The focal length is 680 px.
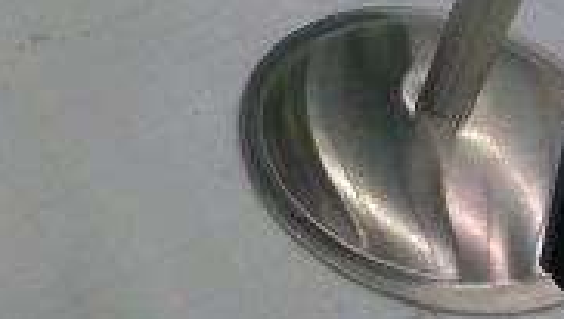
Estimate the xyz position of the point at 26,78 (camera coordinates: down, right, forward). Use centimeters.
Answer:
(-3.4, -10.8, 27.0)

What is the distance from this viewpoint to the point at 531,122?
27.6 centimetres

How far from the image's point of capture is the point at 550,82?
29.2 cm

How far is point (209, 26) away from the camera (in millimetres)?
302

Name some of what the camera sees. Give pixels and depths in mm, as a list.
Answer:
- metal utensil stand [407,162]: 258 mm

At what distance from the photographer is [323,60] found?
0.953 ft

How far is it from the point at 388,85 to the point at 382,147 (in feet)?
0.109

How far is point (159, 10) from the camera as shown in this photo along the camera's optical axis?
30.6 cm

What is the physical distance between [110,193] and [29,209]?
2.9 centimetres

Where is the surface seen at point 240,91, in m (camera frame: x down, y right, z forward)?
(-0.028, -0.018, 0.279)

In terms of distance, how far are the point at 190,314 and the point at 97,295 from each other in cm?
3.1

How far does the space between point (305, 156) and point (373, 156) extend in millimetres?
25

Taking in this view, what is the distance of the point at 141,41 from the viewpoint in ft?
0.957

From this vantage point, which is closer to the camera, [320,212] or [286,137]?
[320,212]

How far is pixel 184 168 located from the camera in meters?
0.251

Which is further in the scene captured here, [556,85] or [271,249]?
[556,85]

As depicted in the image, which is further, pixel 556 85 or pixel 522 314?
pixel 556 85

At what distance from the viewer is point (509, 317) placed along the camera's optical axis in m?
0.230
